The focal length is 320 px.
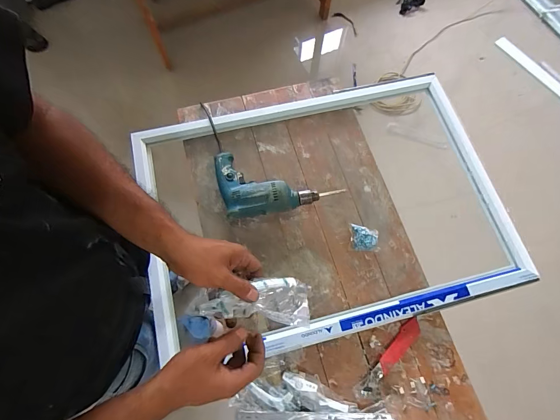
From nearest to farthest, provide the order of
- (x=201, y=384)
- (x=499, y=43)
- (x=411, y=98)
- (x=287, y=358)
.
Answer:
(x=201, y=384), (x=287, y=358), (x=411, y=98), (x=499, y=43)

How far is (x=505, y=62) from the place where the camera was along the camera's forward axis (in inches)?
68.62

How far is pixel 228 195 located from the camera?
28.17 inches

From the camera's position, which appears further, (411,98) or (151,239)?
(411,98)

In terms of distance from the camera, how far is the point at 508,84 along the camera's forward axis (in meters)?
1.72

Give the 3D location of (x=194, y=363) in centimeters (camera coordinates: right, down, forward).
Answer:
(-10.3, 18.6, 38.1)

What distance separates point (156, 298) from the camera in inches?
25.58

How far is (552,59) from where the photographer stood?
1733 mm

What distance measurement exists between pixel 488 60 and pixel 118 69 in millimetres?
2272

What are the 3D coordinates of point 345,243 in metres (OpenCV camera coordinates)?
(0.155, 0.078, 0.745)

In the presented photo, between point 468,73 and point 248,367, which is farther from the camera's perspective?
point 468,73

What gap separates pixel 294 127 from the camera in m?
0.84

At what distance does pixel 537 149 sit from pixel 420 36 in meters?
0.87

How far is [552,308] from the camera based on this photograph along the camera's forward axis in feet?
5.58

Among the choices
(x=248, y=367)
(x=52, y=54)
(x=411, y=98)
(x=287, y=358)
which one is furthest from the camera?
(x=52, y=54)

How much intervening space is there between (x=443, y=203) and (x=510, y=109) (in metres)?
0.71

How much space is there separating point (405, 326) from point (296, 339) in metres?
0.24

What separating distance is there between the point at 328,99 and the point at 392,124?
2.893 ft

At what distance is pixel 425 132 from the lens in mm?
1597

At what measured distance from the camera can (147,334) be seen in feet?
2.02

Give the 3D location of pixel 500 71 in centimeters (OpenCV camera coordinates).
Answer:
(121.4, -76.4, 173.8)

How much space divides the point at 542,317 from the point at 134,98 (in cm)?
282.8

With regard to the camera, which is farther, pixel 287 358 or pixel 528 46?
pixel 528 46
